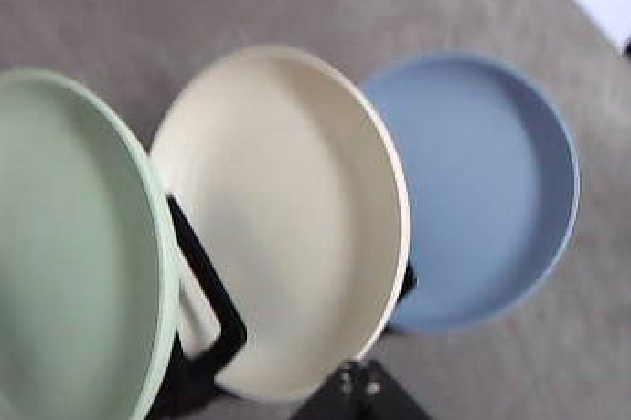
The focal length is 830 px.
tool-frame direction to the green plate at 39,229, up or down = down
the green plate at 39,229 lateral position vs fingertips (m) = left by 0.157
